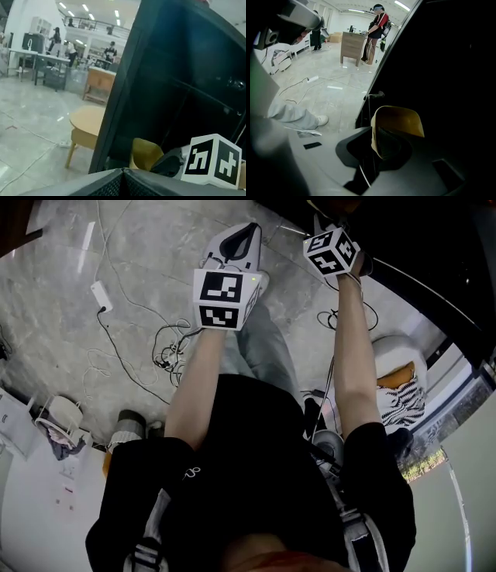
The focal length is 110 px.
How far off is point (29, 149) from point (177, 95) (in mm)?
1228

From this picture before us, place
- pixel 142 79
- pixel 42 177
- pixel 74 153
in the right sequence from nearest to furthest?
1. pixel 142 79
2. pixel 42 177
3. pixel 74 153

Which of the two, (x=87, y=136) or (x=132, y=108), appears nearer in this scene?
(x=132, y=108)

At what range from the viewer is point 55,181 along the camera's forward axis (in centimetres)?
63.1

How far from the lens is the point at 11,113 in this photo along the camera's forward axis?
111.0cm

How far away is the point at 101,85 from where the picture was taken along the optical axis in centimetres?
227.8

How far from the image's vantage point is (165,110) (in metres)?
0.52

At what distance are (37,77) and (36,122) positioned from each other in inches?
65.85

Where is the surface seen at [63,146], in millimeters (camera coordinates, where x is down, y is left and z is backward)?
(469, 581, -964)

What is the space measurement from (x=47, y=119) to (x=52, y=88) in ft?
4.59

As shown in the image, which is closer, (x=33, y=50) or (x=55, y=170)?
(x=55, y=170)

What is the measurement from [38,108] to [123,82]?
1768 millimetres

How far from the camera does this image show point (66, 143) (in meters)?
0.99

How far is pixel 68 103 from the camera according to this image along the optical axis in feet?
6.42

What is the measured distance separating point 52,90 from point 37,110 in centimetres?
100.7

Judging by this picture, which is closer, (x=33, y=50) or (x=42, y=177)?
(x=42, y=177)

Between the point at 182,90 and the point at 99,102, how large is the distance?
203.8 cm

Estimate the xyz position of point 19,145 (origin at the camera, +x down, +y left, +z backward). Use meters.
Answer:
(0.419, 0.950, -0.761)

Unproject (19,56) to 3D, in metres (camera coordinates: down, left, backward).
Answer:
(-1.155, 2.646, -2.263)

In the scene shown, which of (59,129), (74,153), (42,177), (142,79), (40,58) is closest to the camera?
(142,79)

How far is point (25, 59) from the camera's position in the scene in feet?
7.54

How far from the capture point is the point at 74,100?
84.82 inches

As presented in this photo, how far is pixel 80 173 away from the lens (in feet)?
2.58
